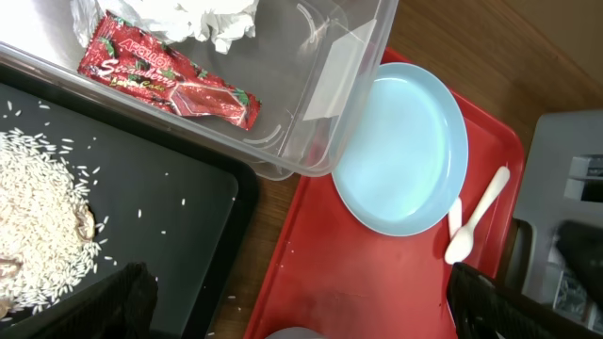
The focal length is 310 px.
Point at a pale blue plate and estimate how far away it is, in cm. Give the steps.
Position in the image: (399, 174)
Edges: (375, 231), (440, 81)
Span in the image = √((440 − 375)² + (231 − 81)²) = 163 px
Actual span ≈ 18.1 cm
Depth = focal length × actual span / span in the image = 310 × 18.1 / 163 = 34.4 cm
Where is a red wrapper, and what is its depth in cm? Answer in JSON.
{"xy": [128, 61], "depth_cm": 23.4}
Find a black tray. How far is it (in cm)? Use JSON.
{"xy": [189, 254], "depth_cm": 26.4}
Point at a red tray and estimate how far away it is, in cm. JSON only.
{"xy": [356, 281], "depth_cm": 32.8}
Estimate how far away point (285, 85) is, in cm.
29.1
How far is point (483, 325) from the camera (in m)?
0.078
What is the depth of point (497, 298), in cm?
7.1
